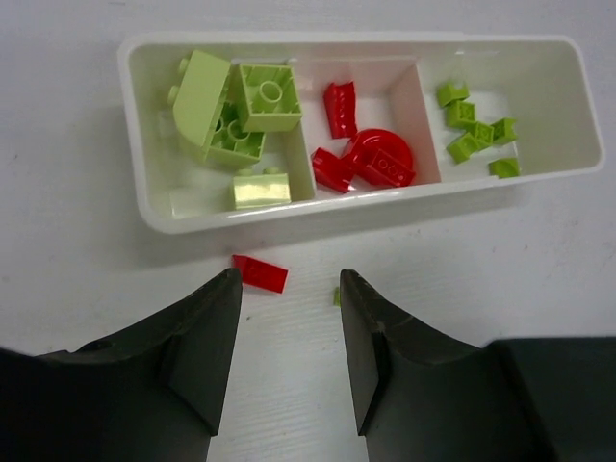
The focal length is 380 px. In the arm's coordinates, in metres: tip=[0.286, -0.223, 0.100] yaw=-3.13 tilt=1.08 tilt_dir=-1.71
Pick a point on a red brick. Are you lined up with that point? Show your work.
Red brick: at (260, 273)
Going straight down, the gripper lands at: (263, 285)
Error right in the image ≈ -0.002 m
Error up in the image ≈ 0.007 m
Image right, in the arm's axes = (cos(yaw), sin(yaw)) = (cos(-3.13), sin(-3.13)) = (-1.000, -0.012)
Image up, in the arm's axes = (-sin(yaw), cos(yaw)) = (0.012, -1.000)
Move = error right · image right + error up · image up = -0.002 · (-1.000, -0.012) + 0.007 · (0.012, -1.000) = (0.002, -0.007) m
Goal = tip + move = (0.286, -0.223) + (0.002, -0.007) = (0.288, -0.230) m
Distance to move = √(0.002² + (-0.007)²) = 0.007 m
Lined up (within 0.02 m)? 0.007 < 0.02, so yes
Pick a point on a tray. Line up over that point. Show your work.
Tray: at (300, 206)
Going straight down, the gripper lands at: (263, 285)
Error right in the image ≈ 0.010 m
Error up in the image ≈ 0.037 m
Image right, in the arm's axes = (cos(yaw), sin(yaw)) = (cos(-3.13), sin(-3.13)) = (-1.000, -0.012)
Image up, in the arm's axes = (-sin(yaw), cos(yaw)) = (0.012, -1.000)
Move = error right · image right + error up · image up = 0.010 · (-1.000, -0.012) + 0.037 · (0.012, -1.000) = (-0.010, -0.037) m
Goal = tip + move = (0.286, -0.223) + (-0.010, -0.037) = (0.276, -0.260) m
Distance to move = √((-0.010)² + (-0.037)²) = 0.038 m
Lined up before moving (within 0.02 m)? 0.038 ≥ 0.02, so no
